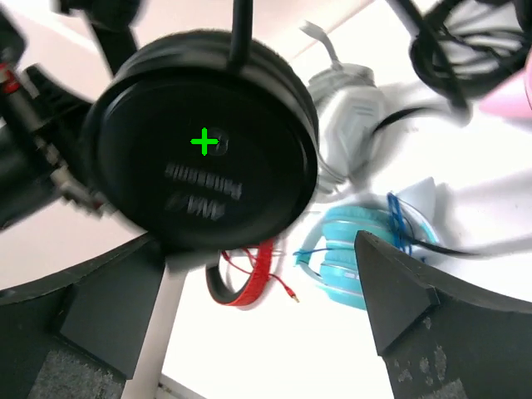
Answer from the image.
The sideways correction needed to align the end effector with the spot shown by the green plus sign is 15 millimetres left.
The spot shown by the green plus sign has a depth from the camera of 101 millimetres.
